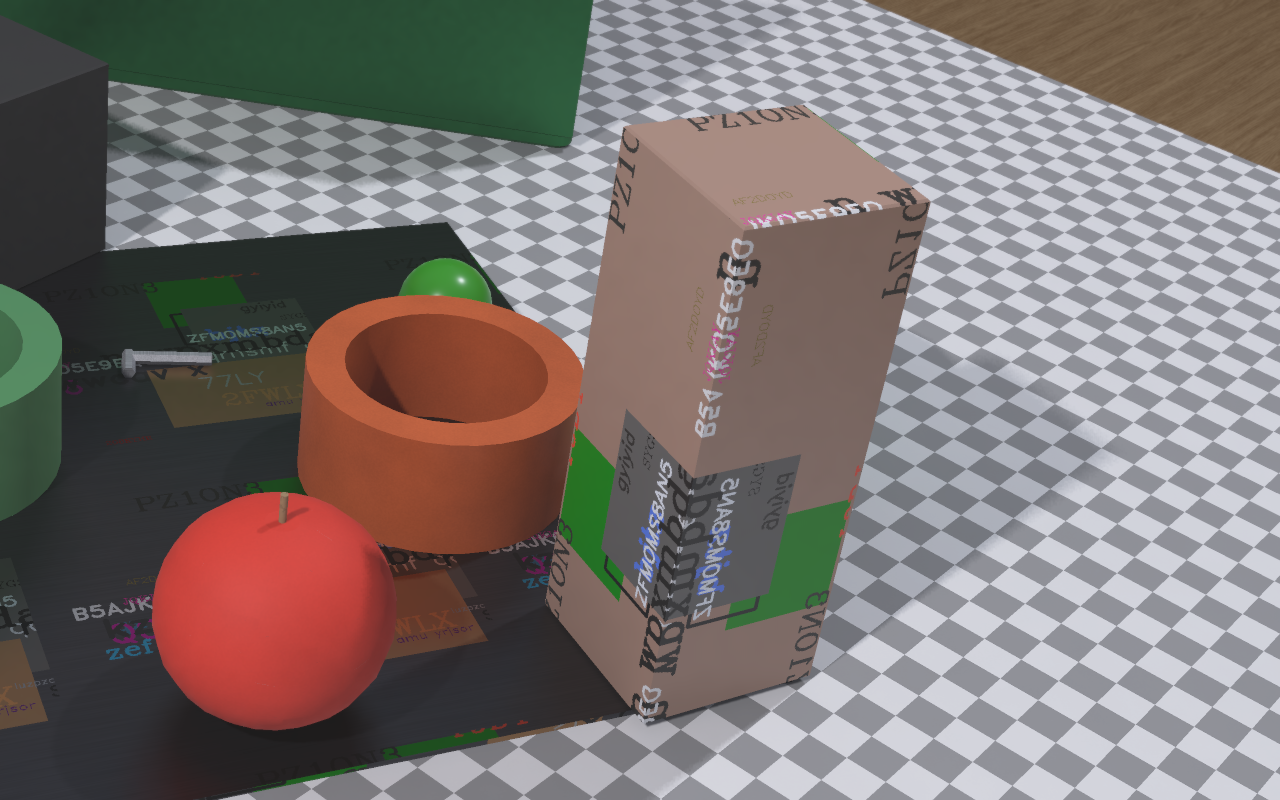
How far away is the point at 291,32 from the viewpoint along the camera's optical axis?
1022 millimetres

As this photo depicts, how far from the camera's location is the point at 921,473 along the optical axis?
2.810ft

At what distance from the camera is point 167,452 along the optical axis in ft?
2.572

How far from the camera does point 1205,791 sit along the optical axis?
714 mm

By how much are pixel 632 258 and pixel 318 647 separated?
0.505ft

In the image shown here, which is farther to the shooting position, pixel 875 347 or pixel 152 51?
pixel 152 51

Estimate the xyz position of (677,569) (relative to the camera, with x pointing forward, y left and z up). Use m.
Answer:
(0.661, -0.012, -0.054)

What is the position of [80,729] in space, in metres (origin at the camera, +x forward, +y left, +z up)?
(0.653, 0.176, -0.104)

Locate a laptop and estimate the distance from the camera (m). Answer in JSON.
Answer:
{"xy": [347, 56], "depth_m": 1.030}

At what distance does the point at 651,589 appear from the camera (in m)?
0.675

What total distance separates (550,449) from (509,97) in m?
0.333

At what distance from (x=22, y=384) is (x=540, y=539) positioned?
0.194 metres

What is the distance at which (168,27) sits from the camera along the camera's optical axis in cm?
102.3

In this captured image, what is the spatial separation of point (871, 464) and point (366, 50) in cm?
34.9

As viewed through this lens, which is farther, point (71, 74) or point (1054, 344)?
point (1054, 344)

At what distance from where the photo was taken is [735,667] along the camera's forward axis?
704mm

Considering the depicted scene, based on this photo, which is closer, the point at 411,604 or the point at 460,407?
the point at 411,604

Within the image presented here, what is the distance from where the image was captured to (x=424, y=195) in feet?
3.266
